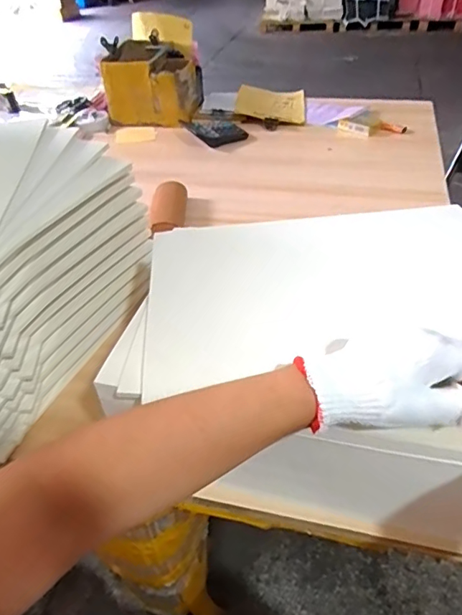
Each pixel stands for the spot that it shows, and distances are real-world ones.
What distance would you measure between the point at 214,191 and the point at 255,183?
98mm

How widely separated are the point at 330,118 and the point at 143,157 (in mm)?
500

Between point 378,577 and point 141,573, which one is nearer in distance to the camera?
point 141,573

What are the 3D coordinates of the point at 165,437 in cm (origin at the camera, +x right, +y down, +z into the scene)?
(-4.3, 8.4, 31.5)

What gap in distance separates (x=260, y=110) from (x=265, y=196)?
0.392 meters

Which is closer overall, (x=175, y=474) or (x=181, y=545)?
(x=175, y=474)

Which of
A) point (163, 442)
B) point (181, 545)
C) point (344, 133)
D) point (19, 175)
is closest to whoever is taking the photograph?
point (163, 442)

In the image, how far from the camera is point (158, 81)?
1227mm

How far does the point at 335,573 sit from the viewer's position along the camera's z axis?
1.194 meters

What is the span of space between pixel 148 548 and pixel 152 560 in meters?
0.041

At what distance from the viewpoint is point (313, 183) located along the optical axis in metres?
1.041

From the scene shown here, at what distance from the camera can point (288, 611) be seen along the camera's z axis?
3.791ft

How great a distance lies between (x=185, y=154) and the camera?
3.707ft

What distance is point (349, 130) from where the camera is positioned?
1.183m

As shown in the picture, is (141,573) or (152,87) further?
(152,87)

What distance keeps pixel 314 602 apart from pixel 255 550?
19.0cm

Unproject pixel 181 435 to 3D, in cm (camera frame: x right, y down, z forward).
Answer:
(-3.3, 8.4, 32.0)

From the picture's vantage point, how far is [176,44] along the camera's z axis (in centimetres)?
137.1

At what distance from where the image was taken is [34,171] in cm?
57.1

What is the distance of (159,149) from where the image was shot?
3.780 ft

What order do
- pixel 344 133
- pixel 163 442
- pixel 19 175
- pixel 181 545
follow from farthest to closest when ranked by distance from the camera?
pixel 344 133
pixel 181 545
pixel 19 175
pixel 163 442

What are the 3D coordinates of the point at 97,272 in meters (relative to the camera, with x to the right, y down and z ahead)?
(-0.173, -0.045, 0.627)

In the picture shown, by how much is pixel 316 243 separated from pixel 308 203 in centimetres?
42.5
